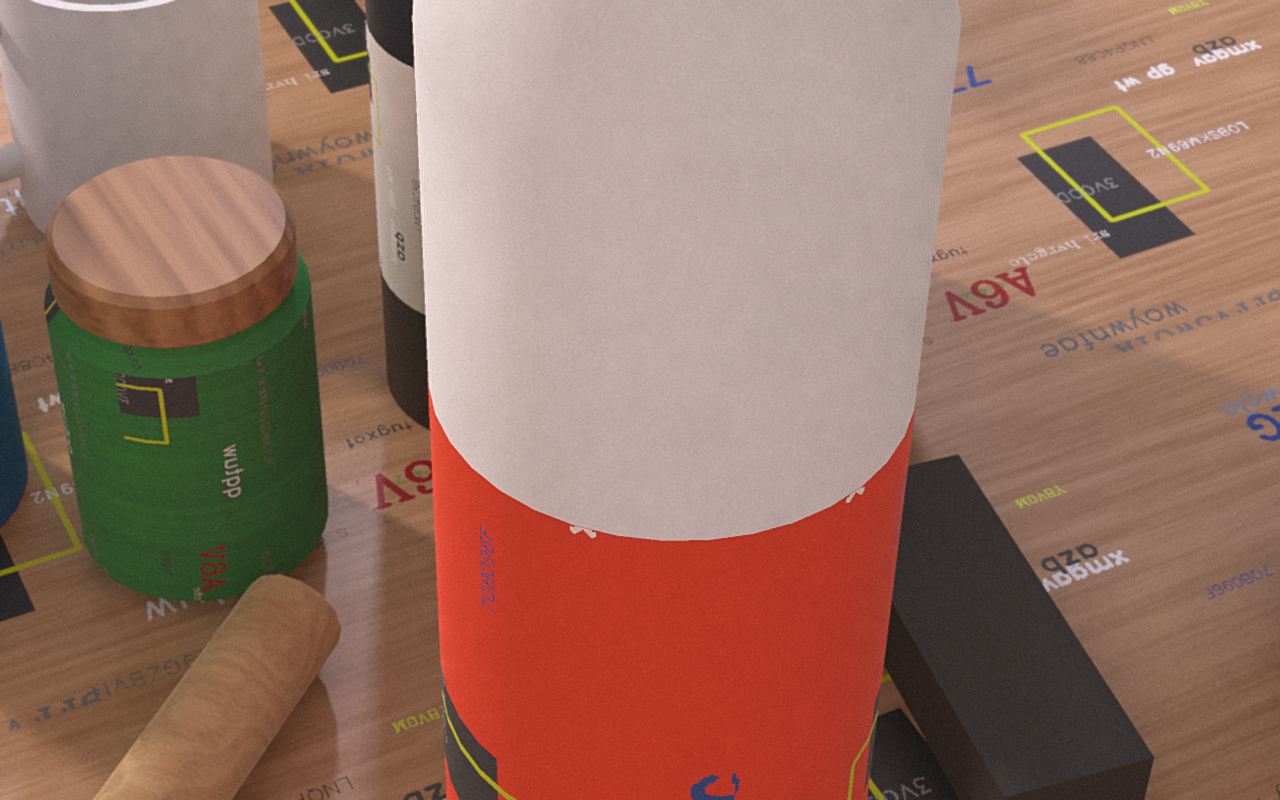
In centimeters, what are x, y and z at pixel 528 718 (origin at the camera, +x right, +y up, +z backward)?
(-2.1, -5.9, -47.3)

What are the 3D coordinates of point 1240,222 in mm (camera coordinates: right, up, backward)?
(177, 52, -757)

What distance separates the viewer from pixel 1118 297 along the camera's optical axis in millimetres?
729

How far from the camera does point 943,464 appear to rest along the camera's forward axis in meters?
0.643

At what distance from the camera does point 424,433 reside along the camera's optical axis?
0.680 meters

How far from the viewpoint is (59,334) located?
586mm

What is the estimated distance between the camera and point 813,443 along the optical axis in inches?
16.74

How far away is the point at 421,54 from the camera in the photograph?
0.403 m

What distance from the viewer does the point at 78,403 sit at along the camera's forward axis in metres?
0.594

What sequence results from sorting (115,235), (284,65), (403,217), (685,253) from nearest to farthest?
(685,253), (115,235), (403,217), (284,65)

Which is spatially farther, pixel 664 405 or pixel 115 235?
pixel 115 235

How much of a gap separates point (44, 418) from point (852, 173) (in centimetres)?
35.0

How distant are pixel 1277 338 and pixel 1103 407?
0.199 feet

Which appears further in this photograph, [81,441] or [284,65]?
[284,65]

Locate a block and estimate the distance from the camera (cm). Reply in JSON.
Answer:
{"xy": [997, 658], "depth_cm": 59.4}

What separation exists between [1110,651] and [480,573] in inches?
8.75

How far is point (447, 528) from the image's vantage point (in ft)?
1.530

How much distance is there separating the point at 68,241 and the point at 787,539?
21.9cm
